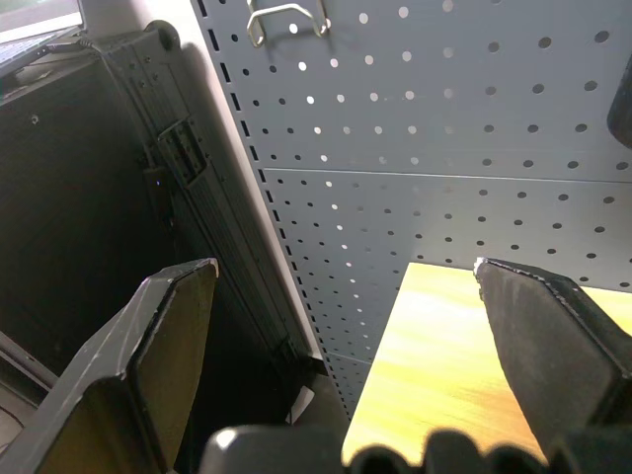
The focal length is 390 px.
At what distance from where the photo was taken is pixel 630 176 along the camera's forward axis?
24.2cm

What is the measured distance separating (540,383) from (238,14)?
1.037ft

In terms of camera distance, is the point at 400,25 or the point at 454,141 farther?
the point at 454,141

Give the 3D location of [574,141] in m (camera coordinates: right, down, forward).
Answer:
(0.167, -0.063, 0.248)

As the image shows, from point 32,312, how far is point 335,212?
0.31m

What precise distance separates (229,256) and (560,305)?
594mm

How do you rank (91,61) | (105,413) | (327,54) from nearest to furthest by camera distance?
(105,413) < (327,54) < (91,61)

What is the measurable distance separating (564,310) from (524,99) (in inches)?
8.64

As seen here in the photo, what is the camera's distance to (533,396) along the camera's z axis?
79 mm

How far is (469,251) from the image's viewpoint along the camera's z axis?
35.0 cm

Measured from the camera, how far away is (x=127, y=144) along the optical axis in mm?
439

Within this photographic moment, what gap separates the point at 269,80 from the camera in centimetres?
32.6

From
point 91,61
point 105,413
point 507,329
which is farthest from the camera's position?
point 91,61

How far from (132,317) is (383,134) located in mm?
275

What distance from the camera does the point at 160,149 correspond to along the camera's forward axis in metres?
0.47

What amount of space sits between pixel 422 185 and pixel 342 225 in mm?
113

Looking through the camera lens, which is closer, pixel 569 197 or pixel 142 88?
pixel 569 197

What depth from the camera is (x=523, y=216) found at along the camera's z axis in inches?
11.88

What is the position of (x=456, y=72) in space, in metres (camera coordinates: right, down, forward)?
(0.092, -0.109, 0.253)

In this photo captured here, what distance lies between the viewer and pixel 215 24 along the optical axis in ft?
1.02

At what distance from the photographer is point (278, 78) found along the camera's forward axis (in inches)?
12.59

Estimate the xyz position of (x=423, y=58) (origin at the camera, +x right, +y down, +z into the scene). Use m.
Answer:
(0.071, -0.120, 0.257)

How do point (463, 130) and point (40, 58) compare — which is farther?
point (40, 58)
